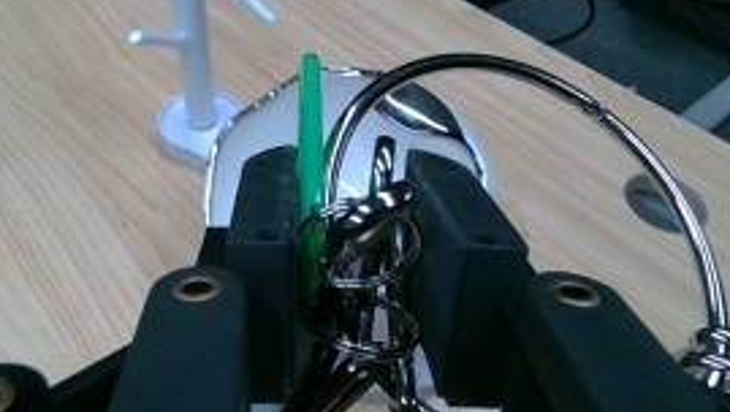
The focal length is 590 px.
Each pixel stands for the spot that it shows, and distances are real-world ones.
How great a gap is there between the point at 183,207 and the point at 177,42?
0.101 m

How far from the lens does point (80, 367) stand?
0.948 ft

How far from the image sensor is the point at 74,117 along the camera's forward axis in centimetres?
39.3

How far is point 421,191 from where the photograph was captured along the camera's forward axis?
0.094m

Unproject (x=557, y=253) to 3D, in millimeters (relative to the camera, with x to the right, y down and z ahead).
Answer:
(113, 28, 364)

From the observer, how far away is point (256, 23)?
47.9cm

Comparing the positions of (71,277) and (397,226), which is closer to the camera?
(397,226)

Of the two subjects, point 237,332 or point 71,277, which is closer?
point 237,332

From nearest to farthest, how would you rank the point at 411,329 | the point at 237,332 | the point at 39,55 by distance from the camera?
the point at 237,332 → the point at 411,329 → the point at 39,55

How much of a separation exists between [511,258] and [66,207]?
13.24 inches

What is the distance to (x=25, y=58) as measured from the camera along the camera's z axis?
42.6 centimetres

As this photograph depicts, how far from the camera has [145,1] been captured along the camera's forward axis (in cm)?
48.4

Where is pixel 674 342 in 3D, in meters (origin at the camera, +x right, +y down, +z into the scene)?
(0.163, 0.073, 0.335)

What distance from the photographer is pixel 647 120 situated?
447mm

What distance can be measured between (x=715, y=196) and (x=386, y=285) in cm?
38.3

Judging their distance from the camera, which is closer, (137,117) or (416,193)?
(416,193)

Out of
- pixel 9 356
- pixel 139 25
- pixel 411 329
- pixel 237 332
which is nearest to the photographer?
pixel 237 332

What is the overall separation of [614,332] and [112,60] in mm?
446

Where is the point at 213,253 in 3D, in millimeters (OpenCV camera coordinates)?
(-22, 7, 85)

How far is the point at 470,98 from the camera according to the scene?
0.443 meters

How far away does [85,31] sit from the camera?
1.482 ft

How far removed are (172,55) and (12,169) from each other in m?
0.148
